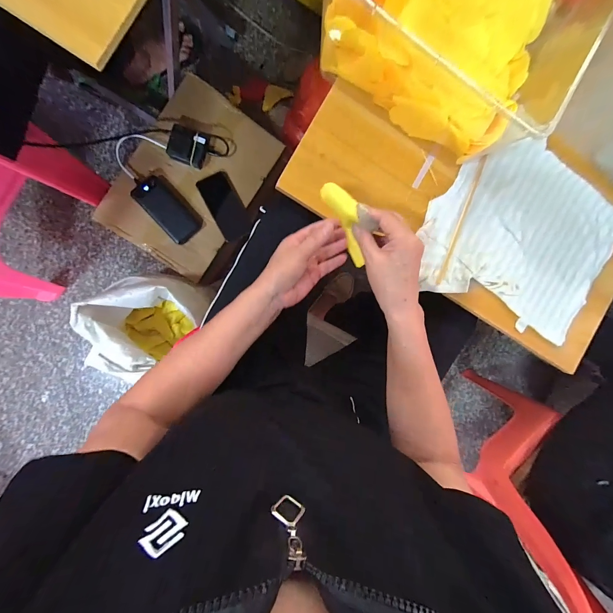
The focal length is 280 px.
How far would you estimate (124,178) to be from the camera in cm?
65.9

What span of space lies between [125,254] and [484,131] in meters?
0.908

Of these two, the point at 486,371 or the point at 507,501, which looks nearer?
the point at 507,501

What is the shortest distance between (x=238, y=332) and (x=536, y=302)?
0.492 m

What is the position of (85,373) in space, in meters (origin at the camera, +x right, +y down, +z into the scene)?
(-0.654, 0.196, 0.837)

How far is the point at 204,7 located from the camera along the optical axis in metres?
0.820

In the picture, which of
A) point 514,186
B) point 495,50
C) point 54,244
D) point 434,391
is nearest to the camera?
point 434,391

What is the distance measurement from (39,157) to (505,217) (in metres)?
0.862

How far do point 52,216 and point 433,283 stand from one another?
1.036 meters

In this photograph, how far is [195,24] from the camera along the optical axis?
815 mm

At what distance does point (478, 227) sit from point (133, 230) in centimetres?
72.2

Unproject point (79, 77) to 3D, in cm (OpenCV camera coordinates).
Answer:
(-61.7, -62.2, 77.2)

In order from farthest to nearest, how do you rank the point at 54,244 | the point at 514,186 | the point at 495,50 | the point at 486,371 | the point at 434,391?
the point at 486,371 > the point at 54,244 > the point at 514,186 > the point at 495,50 > the point at 434,391

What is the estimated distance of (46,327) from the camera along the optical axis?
813 mm

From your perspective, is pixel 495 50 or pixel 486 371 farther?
pixel 486 371

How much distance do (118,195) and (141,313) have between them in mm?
304

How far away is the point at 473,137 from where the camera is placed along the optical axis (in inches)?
15.47

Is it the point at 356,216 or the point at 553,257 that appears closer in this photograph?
the point at 356,216

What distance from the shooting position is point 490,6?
368 millimetres

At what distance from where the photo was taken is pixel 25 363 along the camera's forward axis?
0.817 meters

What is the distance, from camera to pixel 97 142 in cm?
82.9

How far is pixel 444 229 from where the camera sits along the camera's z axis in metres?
0.447

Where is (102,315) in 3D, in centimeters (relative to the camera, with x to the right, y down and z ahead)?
(-46.6, 2.1, 64.7)
